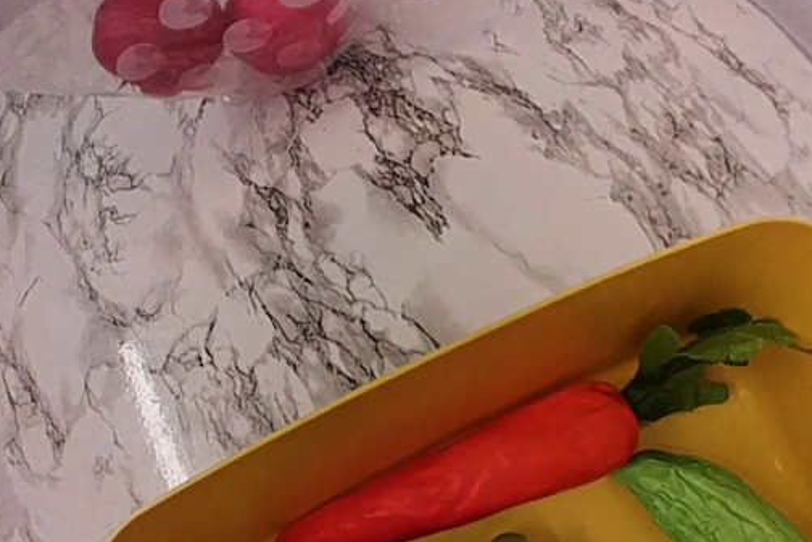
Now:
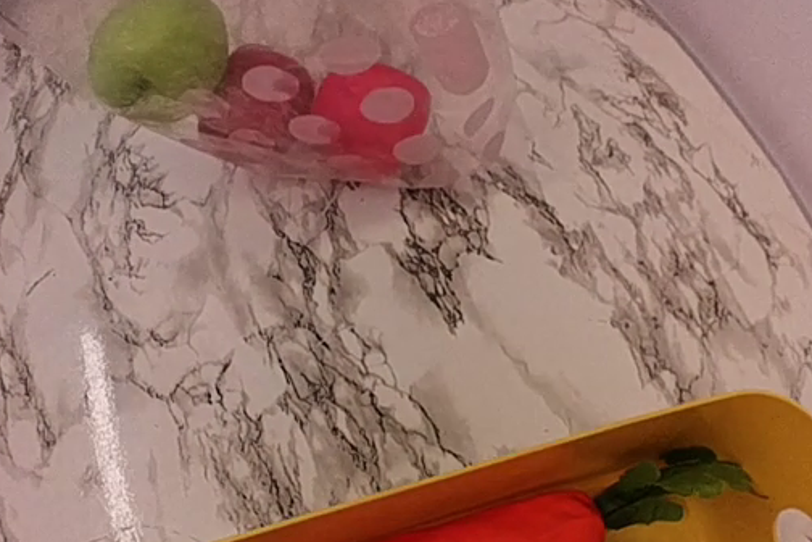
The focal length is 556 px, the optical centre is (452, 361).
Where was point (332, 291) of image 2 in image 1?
[307, 225]
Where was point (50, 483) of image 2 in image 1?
[66, 482]
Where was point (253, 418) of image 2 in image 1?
[246, 371]
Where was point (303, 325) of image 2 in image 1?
[282, 266]
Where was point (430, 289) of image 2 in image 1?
[408, 200]
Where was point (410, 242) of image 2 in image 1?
[379, 159]
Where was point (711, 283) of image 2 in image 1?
[717, 139]
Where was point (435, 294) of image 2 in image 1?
[414, 204]
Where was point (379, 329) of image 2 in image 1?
[360, 253]
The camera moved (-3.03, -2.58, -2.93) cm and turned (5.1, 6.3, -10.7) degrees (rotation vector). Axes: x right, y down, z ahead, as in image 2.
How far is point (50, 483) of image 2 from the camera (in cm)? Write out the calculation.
In image 1: (66, 482)
Lens distortion: too large to triangulate
Estimated depth ≈ 27.2 cm
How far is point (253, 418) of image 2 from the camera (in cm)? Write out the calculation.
In image 1: (246, 371)
Lens distortion: too large to triangulate
Estimated depth ≈ 29.9 cm
